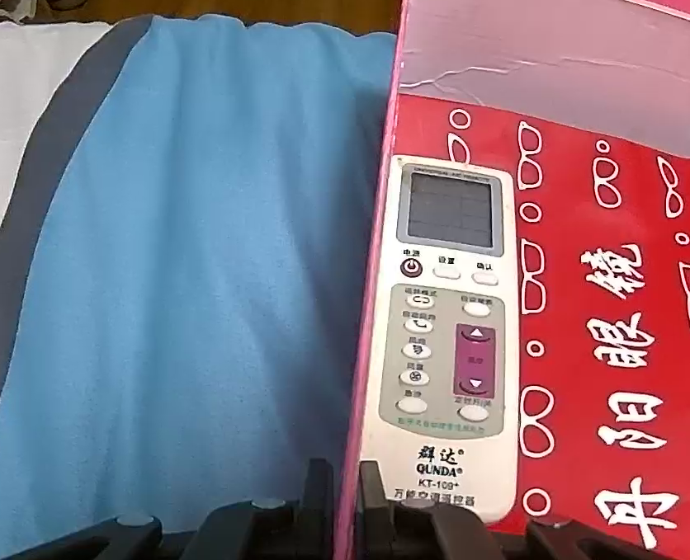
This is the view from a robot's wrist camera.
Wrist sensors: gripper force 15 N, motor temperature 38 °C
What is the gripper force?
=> 15 N
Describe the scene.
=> A white QUNDA air conditioner remote lies on a red surface printed with white eyeglasses and large Chinese characters, with a pink edge along its left side. To the left is blue fabric with a dark grey band and a white area beyond it. Dark gripper jaws are visible along the bottom.
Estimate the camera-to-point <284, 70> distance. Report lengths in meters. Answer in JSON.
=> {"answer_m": 0.318}
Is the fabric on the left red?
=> No, it is mostly blue.
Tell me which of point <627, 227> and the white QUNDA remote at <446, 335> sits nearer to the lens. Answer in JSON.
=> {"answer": "white QUNDA remote at <446, 335>"}
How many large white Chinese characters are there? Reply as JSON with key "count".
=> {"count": 4}
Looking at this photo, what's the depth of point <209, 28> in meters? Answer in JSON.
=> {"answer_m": 0.342}
